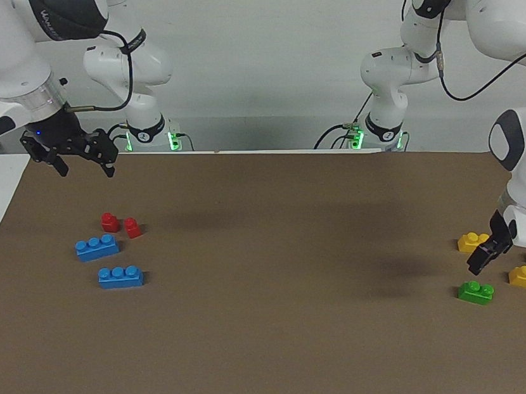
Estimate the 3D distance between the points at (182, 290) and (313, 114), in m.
1.268
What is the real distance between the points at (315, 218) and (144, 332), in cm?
53.5
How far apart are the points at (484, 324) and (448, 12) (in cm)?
70.1
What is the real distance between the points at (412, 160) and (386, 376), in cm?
68.7
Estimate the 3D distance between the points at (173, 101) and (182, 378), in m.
1.367
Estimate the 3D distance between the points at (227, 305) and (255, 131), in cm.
123.6
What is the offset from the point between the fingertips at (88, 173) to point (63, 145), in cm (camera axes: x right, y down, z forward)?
-0.5, -3.5, -8.1
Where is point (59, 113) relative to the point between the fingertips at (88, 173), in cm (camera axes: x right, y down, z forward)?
2.3, -7.1, -14.2
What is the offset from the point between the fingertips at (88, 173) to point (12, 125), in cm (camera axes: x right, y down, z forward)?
-2.4, -4.2, -18.1
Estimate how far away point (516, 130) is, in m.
0.634
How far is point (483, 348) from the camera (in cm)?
88.7
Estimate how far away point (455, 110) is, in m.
1.936
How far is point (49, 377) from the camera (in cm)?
83.8
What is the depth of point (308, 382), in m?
0.842
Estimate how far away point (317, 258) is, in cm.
102.4
